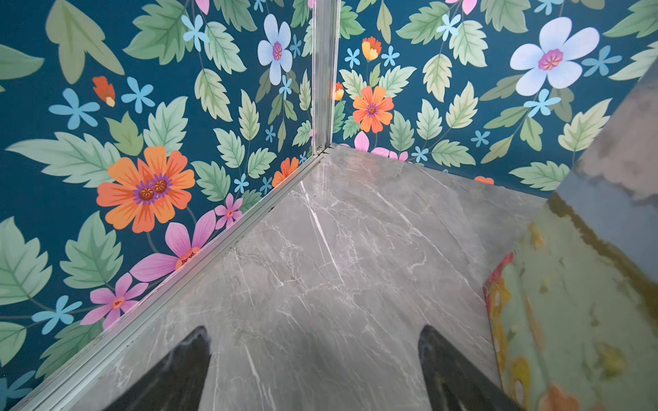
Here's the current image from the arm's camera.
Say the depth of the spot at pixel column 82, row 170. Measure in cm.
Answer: 21.2 centimetres
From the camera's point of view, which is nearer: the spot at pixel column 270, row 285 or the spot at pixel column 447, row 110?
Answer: the spot at pixel column 270, row 285
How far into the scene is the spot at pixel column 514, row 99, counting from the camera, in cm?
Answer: 36.6 centimetres
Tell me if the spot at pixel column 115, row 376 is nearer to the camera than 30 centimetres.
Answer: yes
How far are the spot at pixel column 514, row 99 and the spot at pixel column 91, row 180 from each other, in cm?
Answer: 57.0 centimetres
